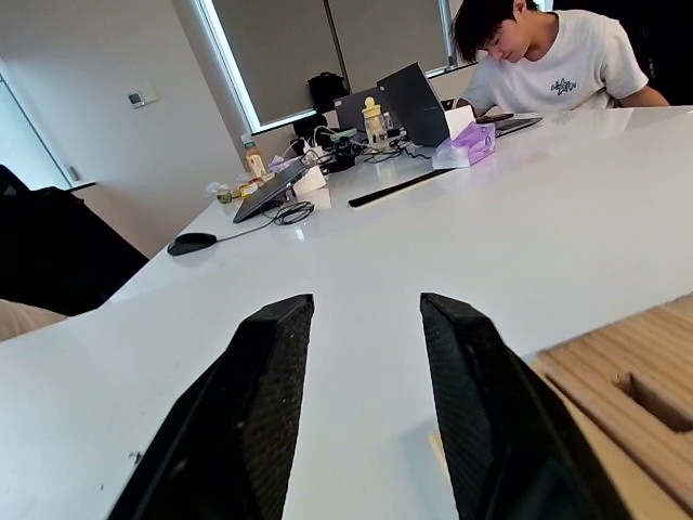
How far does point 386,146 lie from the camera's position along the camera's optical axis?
115.9cm

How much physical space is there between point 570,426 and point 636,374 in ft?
0.480

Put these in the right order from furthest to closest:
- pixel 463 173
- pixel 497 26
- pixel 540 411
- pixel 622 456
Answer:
pixel 497 26 > pixel 463 173 > pixel 622 456 > pixel 540 411

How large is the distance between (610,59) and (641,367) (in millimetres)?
1096

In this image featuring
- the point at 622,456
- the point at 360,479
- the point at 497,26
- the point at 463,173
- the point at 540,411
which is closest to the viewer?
the point at 540,411

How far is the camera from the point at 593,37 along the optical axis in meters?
0.868

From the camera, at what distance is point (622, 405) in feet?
0.484

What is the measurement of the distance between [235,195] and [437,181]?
27.67 inches

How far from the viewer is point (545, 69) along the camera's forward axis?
94.1 centimetres

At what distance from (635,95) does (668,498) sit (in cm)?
118.3

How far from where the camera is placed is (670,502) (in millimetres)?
113

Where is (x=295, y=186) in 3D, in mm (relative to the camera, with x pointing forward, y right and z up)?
(882, -165, 253)

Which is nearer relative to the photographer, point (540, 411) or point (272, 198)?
point (540, 411)

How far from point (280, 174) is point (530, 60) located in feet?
2.595

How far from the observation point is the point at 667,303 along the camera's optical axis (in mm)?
192

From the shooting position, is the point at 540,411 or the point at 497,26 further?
the point at 497,26

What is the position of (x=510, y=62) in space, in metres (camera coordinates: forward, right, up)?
(0.977, 0.457, 0.650)

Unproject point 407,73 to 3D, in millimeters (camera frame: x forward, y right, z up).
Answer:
(858, 133, 542)

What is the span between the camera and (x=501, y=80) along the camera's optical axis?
1020 millimetres

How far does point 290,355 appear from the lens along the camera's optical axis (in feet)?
0.253

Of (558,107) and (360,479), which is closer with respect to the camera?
(360,479)

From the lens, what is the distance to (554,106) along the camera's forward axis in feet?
3.175
